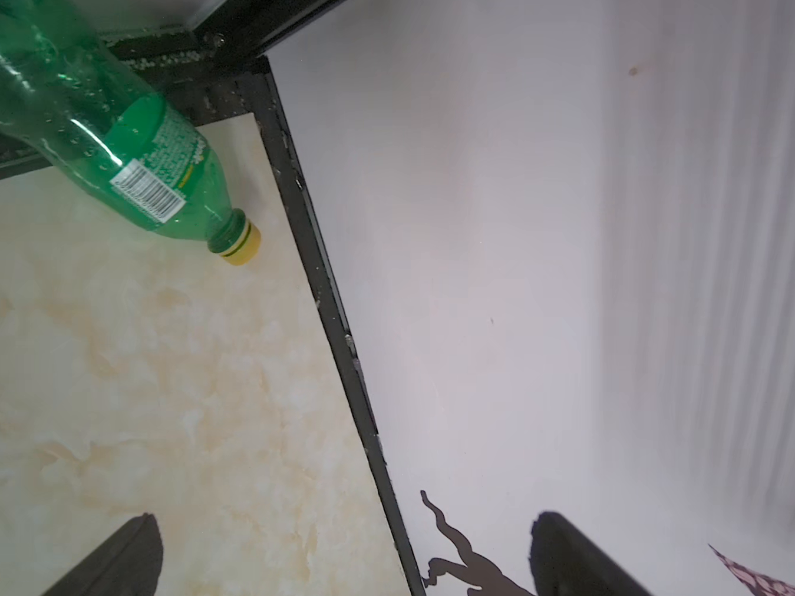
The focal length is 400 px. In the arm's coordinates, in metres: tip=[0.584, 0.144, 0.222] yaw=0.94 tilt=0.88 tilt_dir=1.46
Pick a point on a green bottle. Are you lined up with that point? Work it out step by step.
Green bottle: at (23, 64)
Going straight down, the gripper lands at: (85, 390)
Gap right in the image ≈ -0.030 m
Gap up in the image ≈ 0.144 m
Image right, in the arm's axes = (cos(yaw), sin(yaw)) = (cos(0.94), sin(0.94)) = (0.590, 0.808)
Image up, in the arm's axes = (-sin(yaw), cos(yaw)) = (-0.808, 0.590)
Move = gap right × image right + gap up × image up = -0.030 × (0.590, 0.808) + 0.144 × (-0.808, 0.590) = (-0.134, 0.061) m
Goal = tip + move = (0.584, 0.144) + (-0.134, 0.061) = (0.450, 0.205) m
Length of the move = √((-0.134)² + 0.061²) = 0.147 m
Lined up (within 0.02 m)? 0.147 ≥ 0.02, so no
